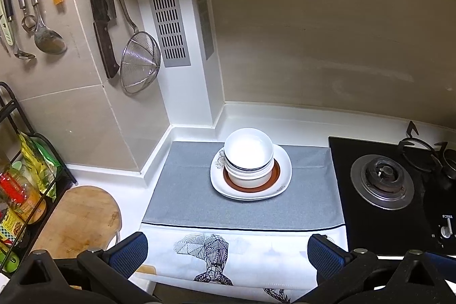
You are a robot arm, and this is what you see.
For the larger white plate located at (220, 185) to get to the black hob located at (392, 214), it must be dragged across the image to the right.
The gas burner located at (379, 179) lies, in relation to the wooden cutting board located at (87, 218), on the right side of it in the image.
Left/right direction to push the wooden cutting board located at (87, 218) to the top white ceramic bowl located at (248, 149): right.
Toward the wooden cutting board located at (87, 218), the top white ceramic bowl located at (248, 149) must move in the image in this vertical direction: down.
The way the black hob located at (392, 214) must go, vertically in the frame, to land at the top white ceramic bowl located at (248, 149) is up.
